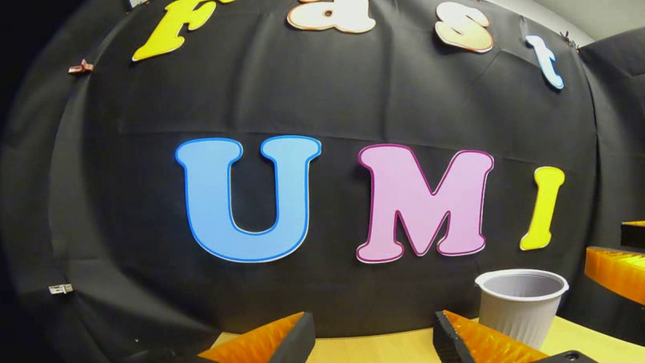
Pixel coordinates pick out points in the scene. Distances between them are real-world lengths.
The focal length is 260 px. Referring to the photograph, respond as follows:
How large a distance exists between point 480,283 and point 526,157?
440mm

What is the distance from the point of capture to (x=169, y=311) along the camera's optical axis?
559mm

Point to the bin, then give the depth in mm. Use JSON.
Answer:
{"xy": [521, 305], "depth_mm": 337}

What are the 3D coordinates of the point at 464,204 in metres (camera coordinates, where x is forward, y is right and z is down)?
(0.566, 0.354, 0.061)

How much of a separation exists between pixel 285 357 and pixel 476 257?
67.2 centimetres

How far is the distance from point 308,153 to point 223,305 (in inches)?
19.71

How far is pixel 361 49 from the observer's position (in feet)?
1.808

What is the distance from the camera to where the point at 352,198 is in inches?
22.40

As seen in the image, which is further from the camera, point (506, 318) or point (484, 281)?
point (484, 281)

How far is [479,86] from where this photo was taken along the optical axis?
56.4 centimetres

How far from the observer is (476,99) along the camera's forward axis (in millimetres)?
566

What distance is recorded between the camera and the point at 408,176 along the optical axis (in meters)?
0.569

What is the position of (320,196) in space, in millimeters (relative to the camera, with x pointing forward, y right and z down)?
(568, -6, 37)

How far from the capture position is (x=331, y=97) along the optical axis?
0.555 m

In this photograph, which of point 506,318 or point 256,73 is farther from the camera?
point 256,73

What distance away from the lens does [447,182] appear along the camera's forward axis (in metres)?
0.569

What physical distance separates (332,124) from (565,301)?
1204 mm
